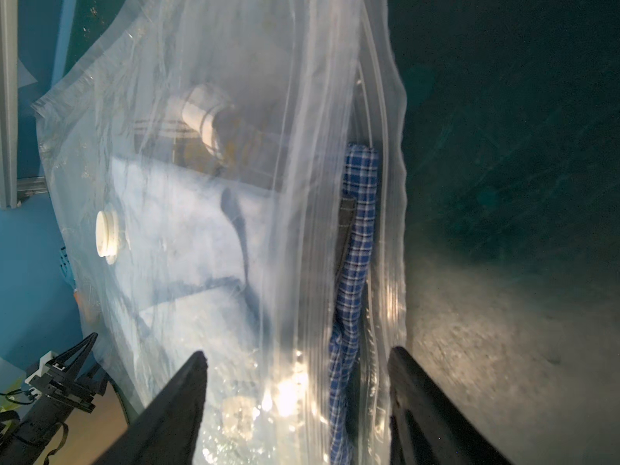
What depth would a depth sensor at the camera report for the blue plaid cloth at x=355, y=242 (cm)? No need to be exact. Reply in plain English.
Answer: Around 13 cm.
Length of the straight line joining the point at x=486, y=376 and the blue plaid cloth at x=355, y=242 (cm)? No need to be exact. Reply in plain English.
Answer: roughly 8 cm
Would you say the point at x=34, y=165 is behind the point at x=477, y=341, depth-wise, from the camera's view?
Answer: yes
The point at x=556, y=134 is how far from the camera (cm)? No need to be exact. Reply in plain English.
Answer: About 10 cm from the camera.
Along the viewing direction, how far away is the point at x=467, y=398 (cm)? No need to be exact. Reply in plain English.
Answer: Its depth is about 14 cm.
